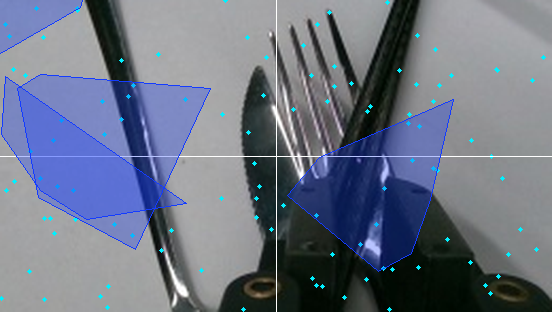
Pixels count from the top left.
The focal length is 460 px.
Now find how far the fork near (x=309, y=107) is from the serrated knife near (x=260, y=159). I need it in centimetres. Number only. 2.2
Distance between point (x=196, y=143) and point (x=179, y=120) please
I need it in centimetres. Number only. 1.1
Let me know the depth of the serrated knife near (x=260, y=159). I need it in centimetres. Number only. 13.3
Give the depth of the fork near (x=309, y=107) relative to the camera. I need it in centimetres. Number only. 13.9
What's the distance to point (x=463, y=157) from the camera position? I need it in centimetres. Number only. 12.2
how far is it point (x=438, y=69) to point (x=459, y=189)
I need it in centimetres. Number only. 3.9
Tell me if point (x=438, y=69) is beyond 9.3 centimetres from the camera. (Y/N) Y.
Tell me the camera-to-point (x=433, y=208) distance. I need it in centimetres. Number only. 8.1
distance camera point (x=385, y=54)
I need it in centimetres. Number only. 13.9
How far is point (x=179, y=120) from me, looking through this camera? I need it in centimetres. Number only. 14.7
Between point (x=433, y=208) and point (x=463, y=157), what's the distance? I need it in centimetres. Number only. 4.8
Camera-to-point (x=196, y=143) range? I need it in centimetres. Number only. 14.1
